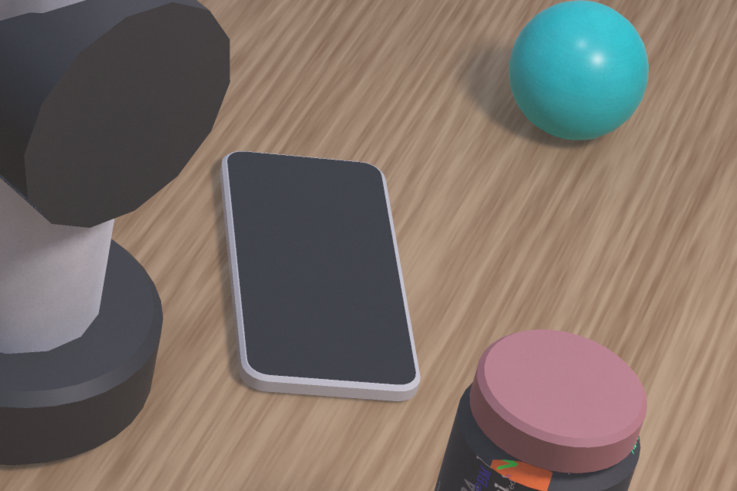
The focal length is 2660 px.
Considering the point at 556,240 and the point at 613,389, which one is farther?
the point at 556,240

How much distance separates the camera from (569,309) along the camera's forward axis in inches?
41.96

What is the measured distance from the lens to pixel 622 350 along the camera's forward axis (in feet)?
3.45

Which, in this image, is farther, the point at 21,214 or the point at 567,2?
the point at 567,2

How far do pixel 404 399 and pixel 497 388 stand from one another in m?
0.17

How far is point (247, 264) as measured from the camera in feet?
3.40

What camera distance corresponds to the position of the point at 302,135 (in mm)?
1125

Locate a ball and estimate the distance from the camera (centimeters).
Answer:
(578,70), 111.9 centimeters

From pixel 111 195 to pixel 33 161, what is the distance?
0.150 feet

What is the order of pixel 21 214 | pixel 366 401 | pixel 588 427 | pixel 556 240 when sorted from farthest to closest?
pixel 556 240 → pixel 366 401 → pixel 21 214 → pixel 588 427

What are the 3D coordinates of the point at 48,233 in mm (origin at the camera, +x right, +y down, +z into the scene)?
(-108, -4, 898)

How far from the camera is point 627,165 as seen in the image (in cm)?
115.3

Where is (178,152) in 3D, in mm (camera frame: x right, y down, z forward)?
(-64, -31, 894)

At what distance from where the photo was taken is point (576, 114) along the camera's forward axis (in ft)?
3.70

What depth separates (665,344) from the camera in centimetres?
106.0

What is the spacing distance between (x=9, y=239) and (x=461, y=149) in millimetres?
293

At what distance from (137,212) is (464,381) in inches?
5.94

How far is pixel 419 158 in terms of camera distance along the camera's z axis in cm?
112.8
